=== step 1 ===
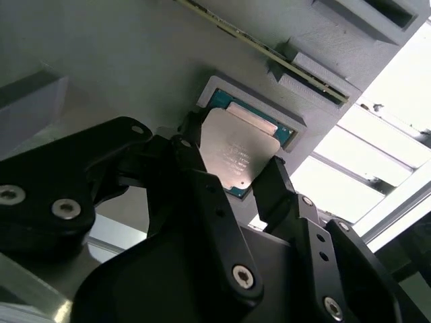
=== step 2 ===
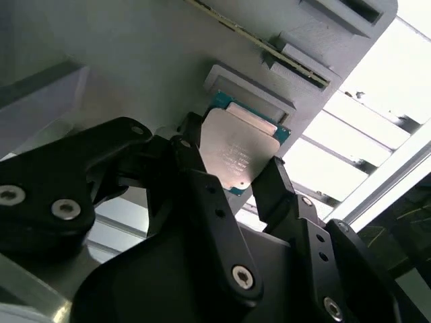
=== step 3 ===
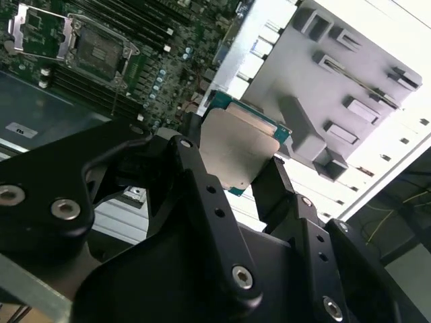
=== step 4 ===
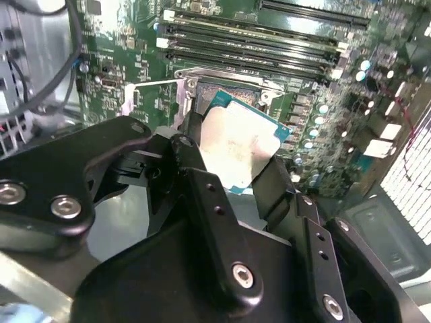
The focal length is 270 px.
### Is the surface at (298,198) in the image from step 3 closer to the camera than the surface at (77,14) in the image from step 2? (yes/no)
Yes

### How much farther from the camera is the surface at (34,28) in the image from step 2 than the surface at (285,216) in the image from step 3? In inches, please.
1.5 inches

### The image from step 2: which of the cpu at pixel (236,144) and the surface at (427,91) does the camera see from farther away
The surface at (427,91)

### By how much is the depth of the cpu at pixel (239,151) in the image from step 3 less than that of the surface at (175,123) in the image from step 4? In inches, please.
4.6 inches

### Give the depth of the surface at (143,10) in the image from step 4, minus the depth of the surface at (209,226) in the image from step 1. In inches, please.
5.8 inches

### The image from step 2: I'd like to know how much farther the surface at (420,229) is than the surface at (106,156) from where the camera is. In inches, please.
Approx. 48.3 inches

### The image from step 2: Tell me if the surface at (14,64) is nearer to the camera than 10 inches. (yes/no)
Yes

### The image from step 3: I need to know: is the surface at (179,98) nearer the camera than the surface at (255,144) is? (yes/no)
No

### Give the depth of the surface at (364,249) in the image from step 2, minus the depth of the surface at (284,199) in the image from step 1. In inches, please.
-1.0 inches

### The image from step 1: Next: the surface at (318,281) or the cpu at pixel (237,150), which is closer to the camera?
The surface at (318,281)

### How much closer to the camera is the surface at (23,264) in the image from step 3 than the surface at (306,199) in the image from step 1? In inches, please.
2.6 inches

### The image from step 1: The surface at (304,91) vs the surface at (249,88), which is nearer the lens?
The surface at (304,91)

